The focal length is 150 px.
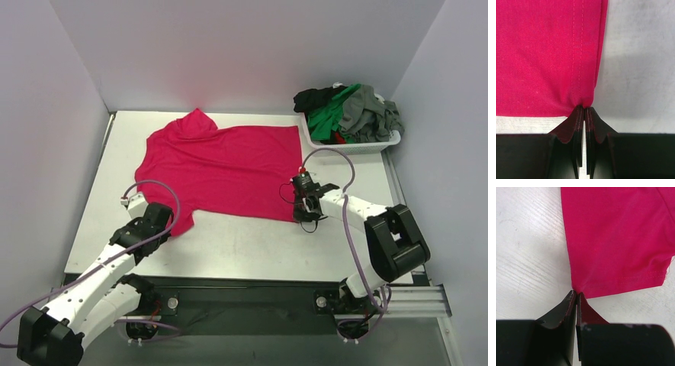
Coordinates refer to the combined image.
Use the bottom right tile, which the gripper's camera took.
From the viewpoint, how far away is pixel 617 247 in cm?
18.6

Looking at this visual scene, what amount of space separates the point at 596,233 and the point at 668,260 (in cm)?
10.7

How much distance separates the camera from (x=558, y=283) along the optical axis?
0.622 ft

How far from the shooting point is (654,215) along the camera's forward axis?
0.186 meters

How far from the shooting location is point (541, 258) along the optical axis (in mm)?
181

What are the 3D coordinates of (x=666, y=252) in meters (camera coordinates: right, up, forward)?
(0.106, 0.031, 0.193)

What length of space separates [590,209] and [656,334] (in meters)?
0.170

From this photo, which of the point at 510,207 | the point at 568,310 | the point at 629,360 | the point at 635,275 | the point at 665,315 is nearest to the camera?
the point at 629,360

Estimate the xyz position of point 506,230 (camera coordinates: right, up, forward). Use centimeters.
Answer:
(-9.3, 5.4, 17.0)

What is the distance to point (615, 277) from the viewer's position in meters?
0.194

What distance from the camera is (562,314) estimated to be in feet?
0.282

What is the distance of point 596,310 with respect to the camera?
0.671 feet

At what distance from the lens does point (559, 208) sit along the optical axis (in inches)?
6.85

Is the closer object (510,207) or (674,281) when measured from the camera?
(510,207)

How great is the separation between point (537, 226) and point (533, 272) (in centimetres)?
5.6

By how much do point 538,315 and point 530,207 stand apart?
0.134 metres

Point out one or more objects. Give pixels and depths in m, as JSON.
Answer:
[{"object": "red t-shirt", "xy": [619, 243], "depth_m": 0.186}]

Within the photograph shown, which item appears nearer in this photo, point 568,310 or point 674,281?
point 568,310
